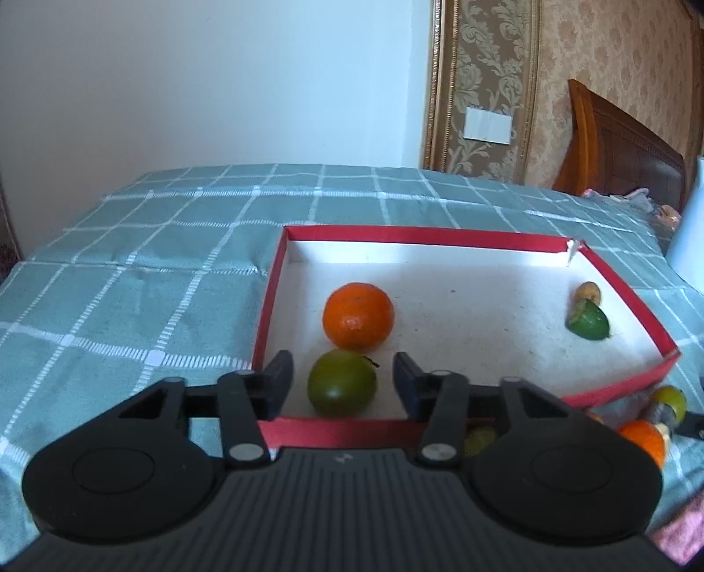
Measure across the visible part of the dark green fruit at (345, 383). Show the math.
True span ≈ 3.3 cm
Edges: (308, 381), (376, 385)
Span in the image = √((376 − 308)² + (385 − 381)²) = 68 px
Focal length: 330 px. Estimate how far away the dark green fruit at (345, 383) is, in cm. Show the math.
Depth = focal length × true span ÷ span in the image = 330 × 3.3 ÷ 68 = 16.0 cm
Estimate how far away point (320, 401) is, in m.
0.148
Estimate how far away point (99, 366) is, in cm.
17.3
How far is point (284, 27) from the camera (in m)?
0.606
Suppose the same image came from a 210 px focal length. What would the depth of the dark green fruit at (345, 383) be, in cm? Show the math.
Depth = focal length × true span ÷ span in the image = 210 × 3.3 ÷ 68 = 10.2 cm
